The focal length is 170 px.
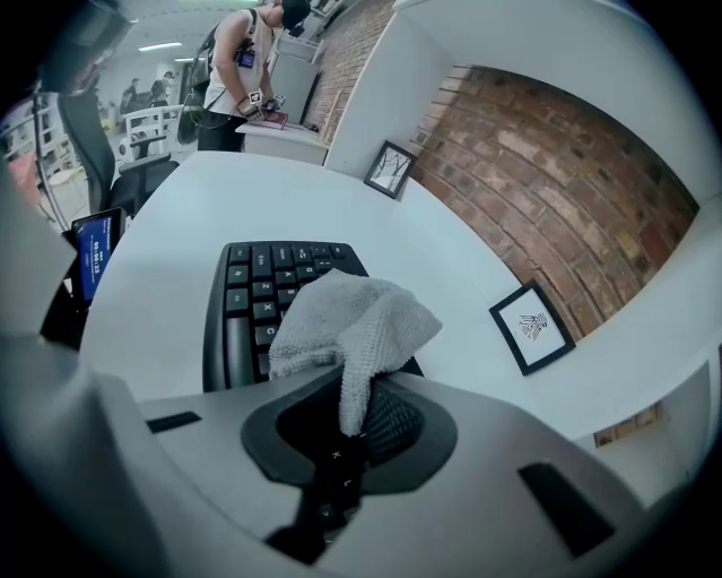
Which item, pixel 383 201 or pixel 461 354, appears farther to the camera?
pixel 383 201

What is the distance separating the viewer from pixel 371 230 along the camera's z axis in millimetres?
298

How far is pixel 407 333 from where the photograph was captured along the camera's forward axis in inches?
4.32

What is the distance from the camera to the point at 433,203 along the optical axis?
1.386 feet

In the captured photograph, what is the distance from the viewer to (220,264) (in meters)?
0.129

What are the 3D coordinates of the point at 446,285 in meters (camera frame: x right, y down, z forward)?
(0.156, -0.006, 0.292)

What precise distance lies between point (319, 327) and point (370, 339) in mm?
42

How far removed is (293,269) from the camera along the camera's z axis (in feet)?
0.500

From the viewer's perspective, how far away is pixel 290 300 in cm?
13.1

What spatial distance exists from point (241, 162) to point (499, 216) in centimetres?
64.4

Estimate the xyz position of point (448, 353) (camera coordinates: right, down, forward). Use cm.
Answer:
(10.7, 8.0, 19.2)

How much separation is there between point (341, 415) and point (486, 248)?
0.417m

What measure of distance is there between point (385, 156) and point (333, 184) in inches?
8.81

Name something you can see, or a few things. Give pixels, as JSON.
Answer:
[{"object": "grey cloth", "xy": [349, 321]}, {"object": "standing person", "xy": [236, 68]}]

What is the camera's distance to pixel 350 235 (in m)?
0.259

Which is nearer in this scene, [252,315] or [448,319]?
[252,315]

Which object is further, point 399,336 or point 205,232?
point 205,232

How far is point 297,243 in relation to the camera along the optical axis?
17.4cm
